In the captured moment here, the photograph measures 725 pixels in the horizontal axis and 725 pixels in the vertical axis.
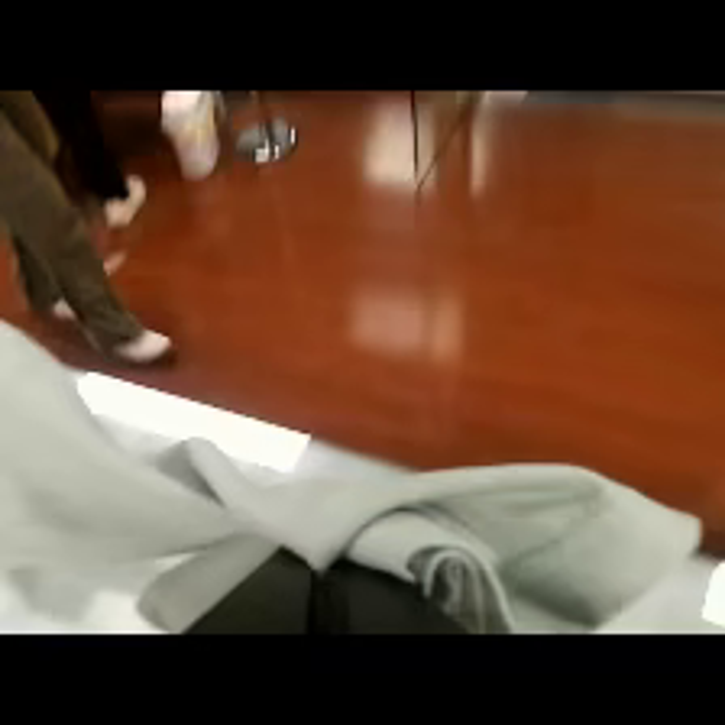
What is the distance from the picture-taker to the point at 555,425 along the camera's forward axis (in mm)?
932

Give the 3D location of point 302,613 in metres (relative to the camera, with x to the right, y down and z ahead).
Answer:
(-0.002, 0.039, 0.139)

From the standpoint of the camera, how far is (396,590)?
5.85 inches

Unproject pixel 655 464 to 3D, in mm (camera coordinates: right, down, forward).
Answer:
(394, 71, 861)

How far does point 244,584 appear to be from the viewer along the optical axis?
0.153m

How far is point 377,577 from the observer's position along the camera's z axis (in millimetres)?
155

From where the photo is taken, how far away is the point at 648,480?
2.783 feet

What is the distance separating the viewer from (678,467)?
85.1 cm

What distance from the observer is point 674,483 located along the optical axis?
83.8 centimetres

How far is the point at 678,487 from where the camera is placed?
2.736 feet

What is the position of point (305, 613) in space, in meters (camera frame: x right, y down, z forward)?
(-0.002, 0.040, 0.141)

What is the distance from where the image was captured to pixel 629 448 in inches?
34.78
